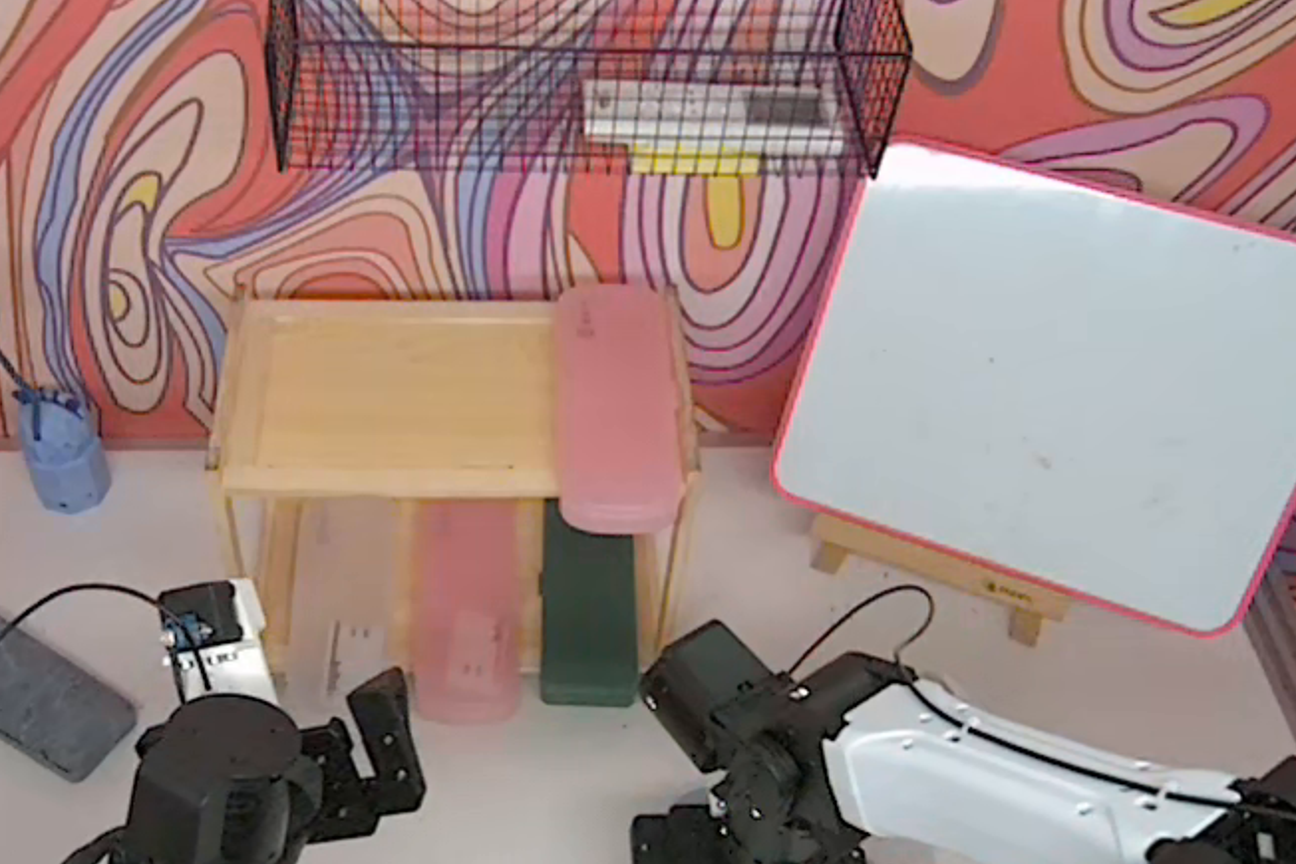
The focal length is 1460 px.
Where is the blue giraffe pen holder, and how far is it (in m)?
(68, 463), 1.147 m
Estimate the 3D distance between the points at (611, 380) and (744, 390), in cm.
31.8
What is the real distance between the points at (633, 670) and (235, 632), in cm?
40.5
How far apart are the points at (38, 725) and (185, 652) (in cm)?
38.2
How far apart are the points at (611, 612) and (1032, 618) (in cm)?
31.6
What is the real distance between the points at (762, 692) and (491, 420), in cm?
29.1
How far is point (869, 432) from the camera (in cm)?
108.2
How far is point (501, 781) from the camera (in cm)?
102.5
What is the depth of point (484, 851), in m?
0.991
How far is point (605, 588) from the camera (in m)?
1.068
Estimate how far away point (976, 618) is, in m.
1.117
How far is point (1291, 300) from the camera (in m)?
0.953
